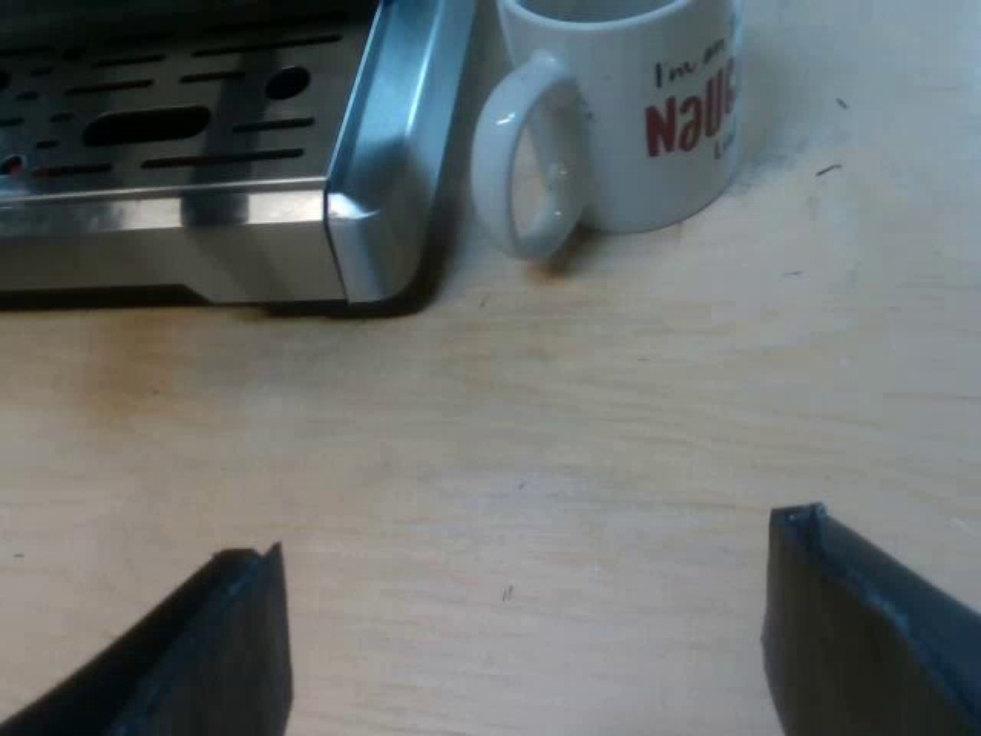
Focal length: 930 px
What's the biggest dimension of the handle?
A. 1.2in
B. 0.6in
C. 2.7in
C
